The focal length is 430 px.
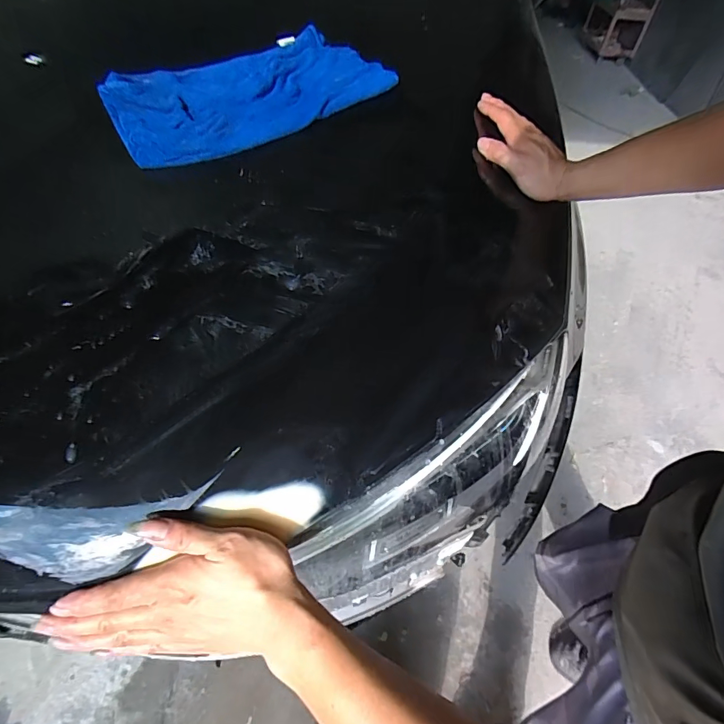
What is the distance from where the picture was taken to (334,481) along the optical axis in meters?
0.365

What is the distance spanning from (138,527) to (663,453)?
66.78 inches

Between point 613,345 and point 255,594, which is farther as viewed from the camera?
point 613,345

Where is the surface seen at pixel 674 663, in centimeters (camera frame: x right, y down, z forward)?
(23.8, 22.9, 32.2)

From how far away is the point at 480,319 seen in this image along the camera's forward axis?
431mm

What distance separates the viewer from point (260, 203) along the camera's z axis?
0.452 m

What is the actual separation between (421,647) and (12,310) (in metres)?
1.163

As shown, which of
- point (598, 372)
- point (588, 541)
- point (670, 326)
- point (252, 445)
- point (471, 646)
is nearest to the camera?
point (252, 445)

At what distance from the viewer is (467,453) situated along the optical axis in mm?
469

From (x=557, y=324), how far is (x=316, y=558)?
364mm

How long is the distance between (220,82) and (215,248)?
279mm

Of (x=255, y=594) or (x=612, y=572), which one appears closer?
(x=255, y=594)

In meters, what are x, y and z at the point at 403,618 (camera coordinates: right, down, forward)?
(0.109, 0.684, 1.141)

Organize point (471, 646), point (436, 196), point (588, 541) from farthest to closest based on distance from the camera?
1. point (471, 646)
2. point (588, 541)
3. point (436, 196)

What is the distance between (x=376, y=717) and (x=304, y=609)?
7.7cm

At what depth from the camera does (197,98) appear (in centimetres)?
50.6

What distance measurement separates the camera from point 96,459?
328mm

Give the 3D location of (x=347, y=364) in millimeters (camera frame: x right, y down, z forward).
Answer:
(-13, 3, 382)

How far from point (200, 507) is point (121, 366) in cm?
13.3

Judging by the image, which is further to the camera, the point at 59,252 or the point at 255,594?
the point at 59,252

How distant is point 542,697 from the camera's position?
1.038 meters

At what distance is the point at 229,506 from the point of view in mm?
338

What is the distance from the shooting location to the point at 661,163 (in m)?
0.441
